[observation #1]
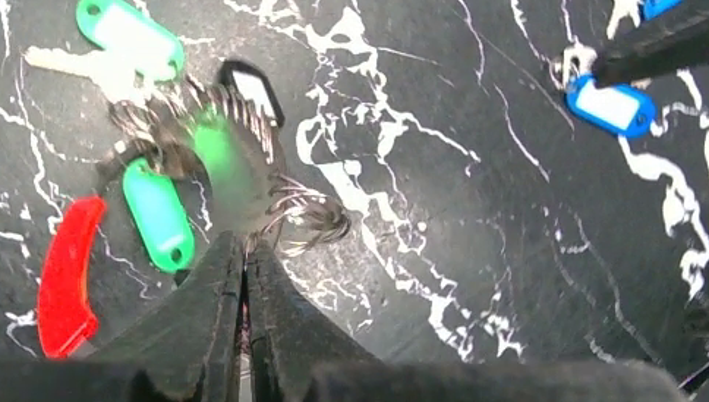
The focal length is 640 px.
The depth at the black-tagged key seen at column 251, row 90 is 276 mm.
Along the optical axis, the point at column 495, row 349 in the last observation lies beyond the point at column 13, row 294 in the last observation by 78 mm.
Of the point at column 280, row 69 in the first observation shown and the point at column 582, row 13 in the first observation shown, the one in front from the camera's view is the point at column 280, row 69 in the first observation shown.
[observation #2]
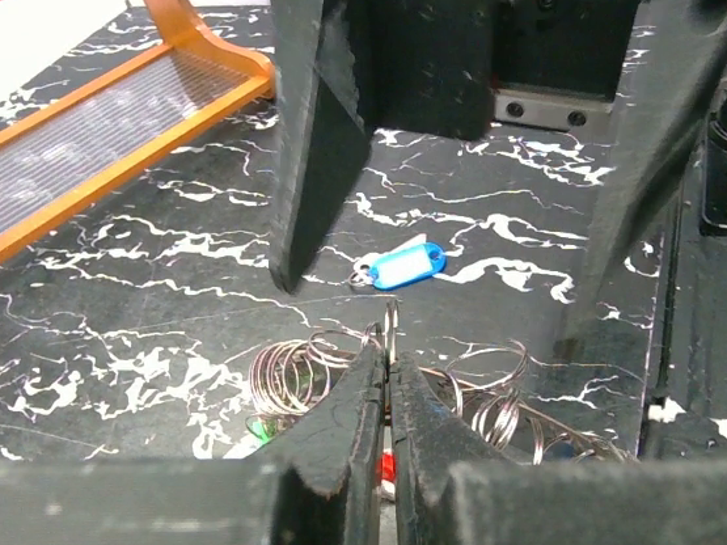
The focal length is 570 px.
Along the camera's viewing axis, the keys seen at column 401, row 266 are 354 mm out.
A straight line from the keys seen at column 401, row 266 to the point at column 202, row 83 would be 326 mm long.
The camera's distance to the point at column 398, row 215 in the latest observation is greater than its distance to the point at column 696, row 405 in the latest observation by 133 mm.
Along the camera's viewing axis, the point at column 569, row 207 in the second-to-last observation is 334 mm out.
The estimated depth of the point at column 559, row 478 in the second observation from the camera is 32 mm.
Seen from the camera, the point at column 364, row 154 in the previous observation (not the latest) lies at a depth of 296 mm.
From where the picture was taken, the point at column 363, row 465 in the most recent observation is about 77 mm away.
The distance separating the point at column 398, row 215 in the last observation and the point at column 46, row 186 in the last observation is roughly 314 mm.
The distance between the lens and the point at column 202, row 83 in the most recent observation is 560 mm.
